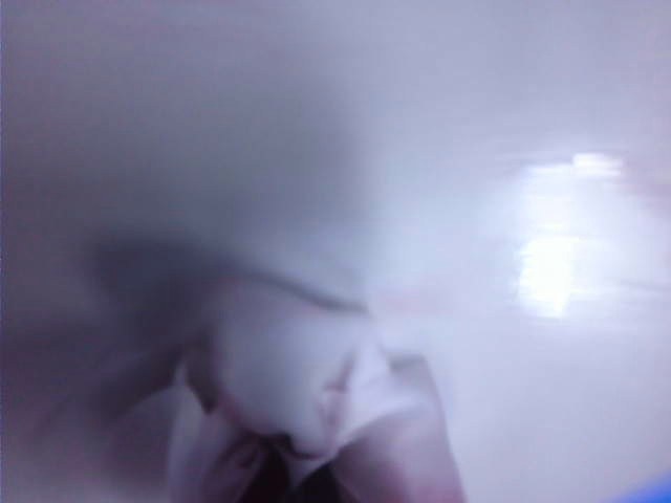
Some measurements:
the point at [38, 452] distance to camera (millimeters) = 107
depth at the point at [307, 447] (millimeters) = 103
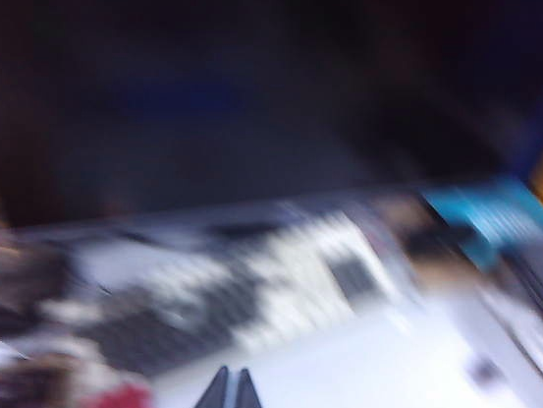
the bench near [367, 372] distance to camera (millimeters) = 581
depth at the point at [117, 315] (millimeters) = 550
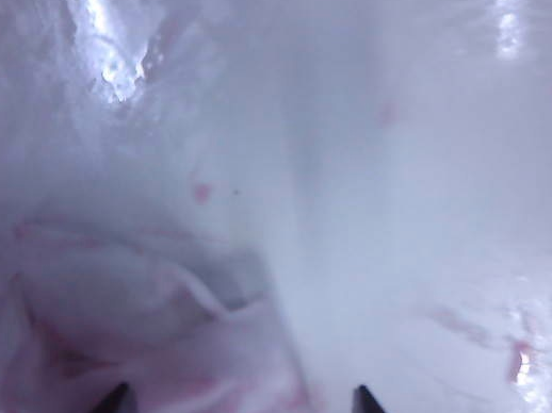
the wet wipes near [143, 346] distance to camera (millimeters) = 142
depth at the cherry juice near [200, 194] (millimeters) = 142
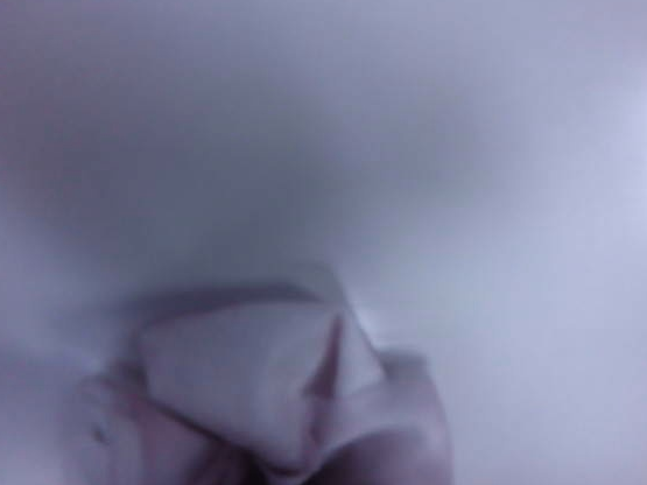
the point at [77, 433] distance to camera (millimeters) = 117
depth at the point at [42, 283] (millimeters) = 107
